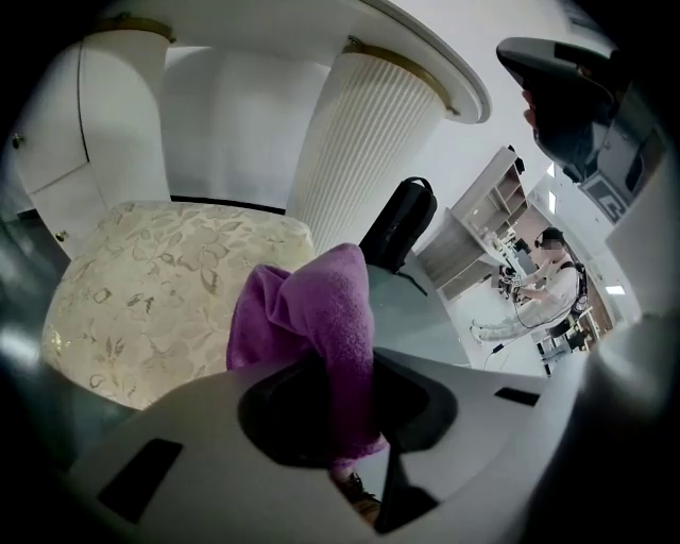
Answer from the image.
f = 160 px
What is the depth separation between the cloth at pixel (319, 329) and the surface at (452, 152), the farther of the two? Use mm. Answer in a sentence.

The difference in camera distance, the surface at (452, 152) minus the cloth at pixel (319, 329), is 578 mm.

camera to the black backpack at pixel (398, 223) distance pls
Use mm. Answer in a sentence.

The distance from the camera to the black backpack at pixel (398, 223) is 727 mm.

distance camera the surface at (317, 190)
Use mm. Answer in a sentence.

Measured from the camera, the surface at (317, 190) is 366 mm away.

depth of the surface at (388, 170)
Use mm. Tell me briefly.

The depth of the surface at (388, 170) is 313 mm.

